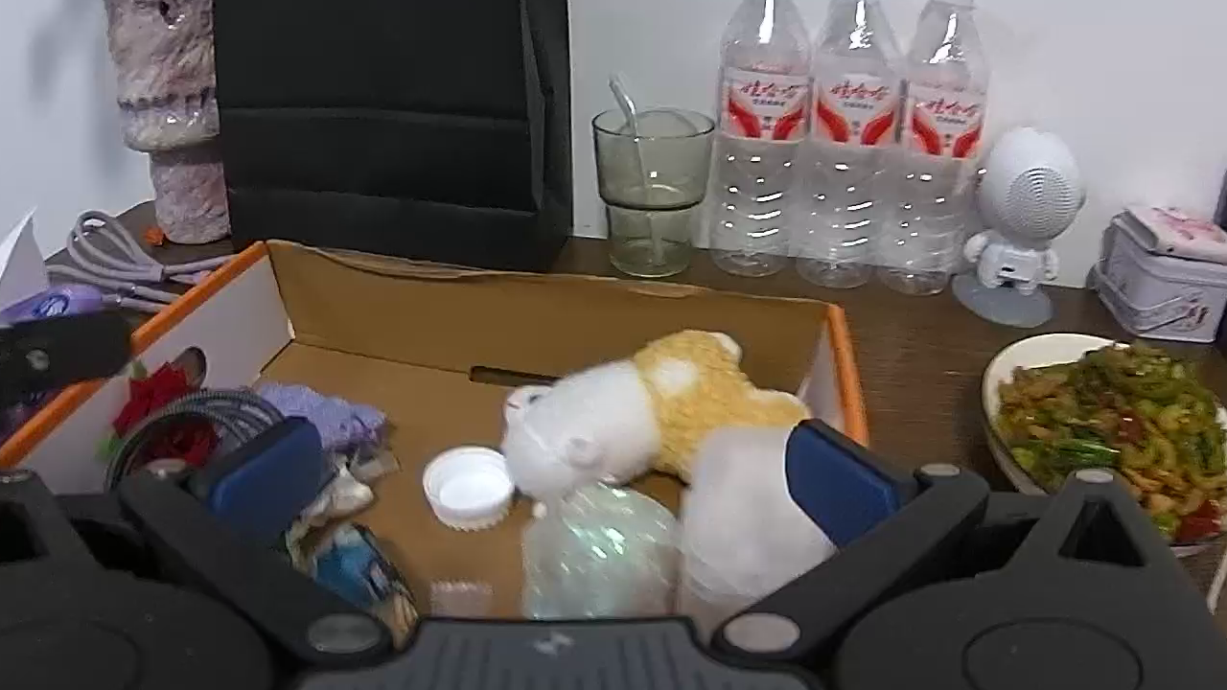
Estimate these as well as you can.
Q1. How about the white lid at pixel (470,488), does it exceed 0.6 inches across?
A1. yes

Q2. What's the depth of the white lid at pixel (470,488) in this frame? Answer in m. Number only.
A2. 0.304

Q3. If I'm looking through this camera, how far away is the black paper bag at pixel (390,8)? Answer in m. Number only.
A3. 0.436

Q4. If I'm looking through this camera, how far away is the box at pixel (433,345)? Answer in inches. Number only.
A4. 16.0

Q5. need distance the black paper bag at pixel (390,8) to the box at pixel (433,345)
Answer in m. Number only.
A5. 0.218

